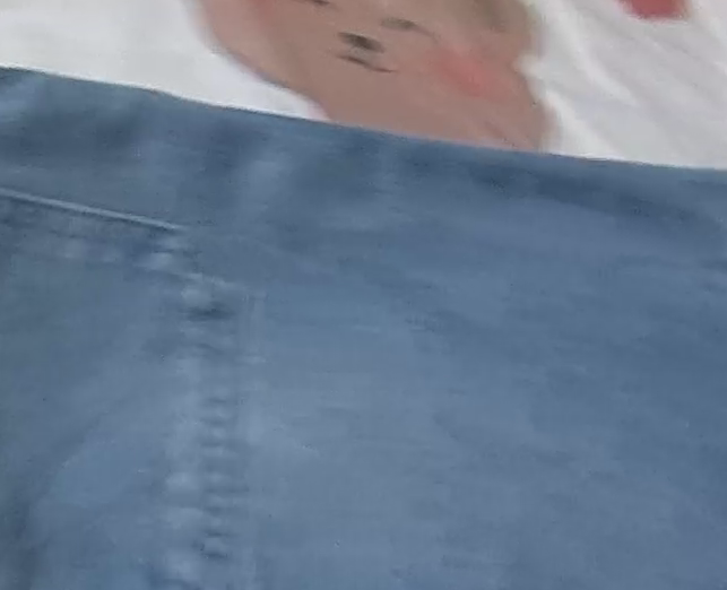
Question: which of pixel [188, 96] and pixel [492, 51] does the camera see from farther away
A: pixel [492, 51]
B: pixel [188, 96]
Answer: A: pixel [492, 51]

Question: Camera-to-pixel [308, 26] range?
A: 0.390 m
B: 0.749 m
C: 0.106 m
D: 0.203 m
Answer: A: 0.390 m

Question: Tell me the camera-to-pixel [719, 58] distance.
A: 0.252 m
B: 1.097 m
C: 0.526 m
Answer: C: 0.526 m

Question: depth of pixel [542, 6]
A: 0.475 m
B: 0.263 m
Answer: A: 0.475 m

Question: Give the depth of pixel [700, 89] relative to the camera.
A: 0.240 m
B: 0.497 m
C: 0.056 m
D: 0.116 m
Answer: B: 0.497 m

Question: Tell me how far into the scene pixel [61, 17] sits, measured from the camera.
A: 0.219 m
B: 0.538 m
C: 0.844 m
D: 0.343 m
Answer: D: 0.343 m

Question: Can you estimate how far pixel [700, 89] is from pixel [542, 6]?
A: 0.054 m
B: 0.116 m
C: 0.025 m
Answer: B: 0.116 m

